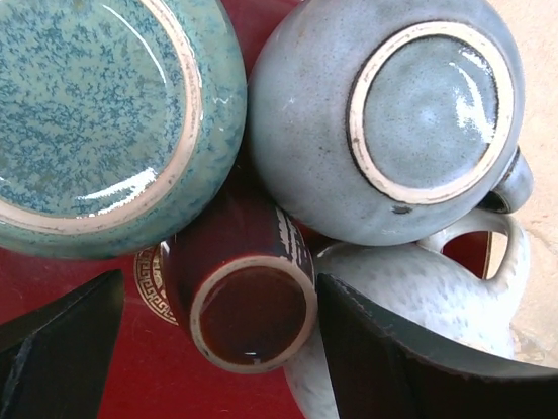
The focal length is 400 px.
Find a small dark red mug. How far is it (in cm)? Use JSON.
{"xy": [250, 323], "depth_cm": 12.3}
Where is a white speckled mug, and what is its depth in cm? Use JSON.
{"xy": [417, 299], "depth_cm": 14.5}
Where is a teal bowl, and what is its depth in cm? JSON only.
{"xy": [53, 95], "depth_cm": 9.7}
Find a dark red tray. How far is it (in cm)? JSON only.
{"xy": [32, 276], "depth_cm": 19.5}
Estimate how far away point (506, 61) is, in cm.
11.6
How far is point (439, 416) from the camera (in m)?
0.06
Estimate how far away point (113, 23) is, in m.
0.10
